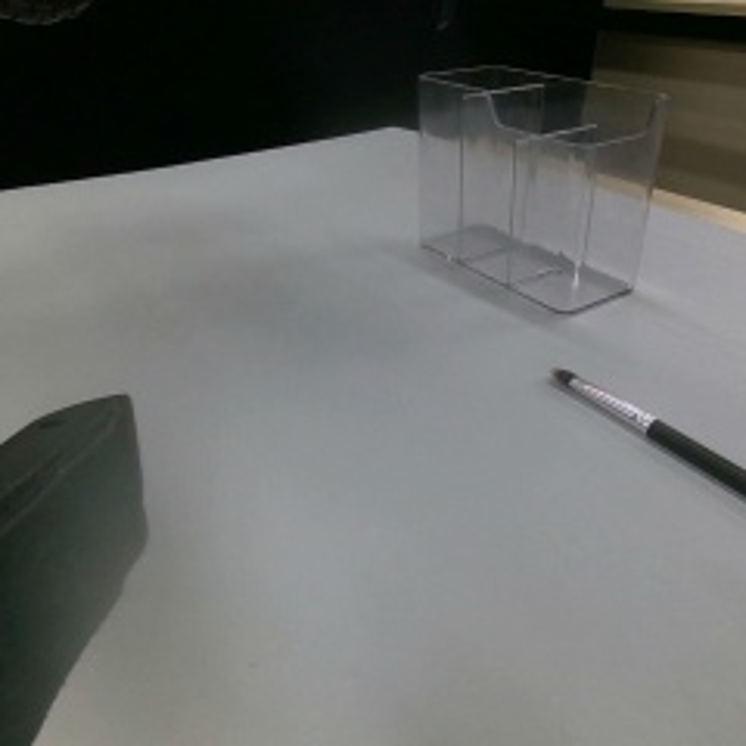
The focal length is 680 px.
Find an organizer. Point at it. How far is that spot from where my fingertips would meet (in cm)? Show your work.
Where the fingertips would meet: at (462, 411), depth ≈ 11.2 cm
Organizer: at (539, 144), depth ≈ 31.4 cm
Forward = object depth - fingertip depth = 31.4 - 11.2 = 20.2 cm
Right of the fingertips ≈ 5.2 cm
Down from the fingertips ≈ -11.2 cm
Total distance = √(forward² + right² + down²) = √(20.2² + 5.2² + (-11.2)²) = 23.7 cm
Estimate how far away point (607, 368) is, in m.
0.302
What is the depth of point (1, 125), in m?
0.790
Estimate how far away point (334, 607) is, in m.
0.193
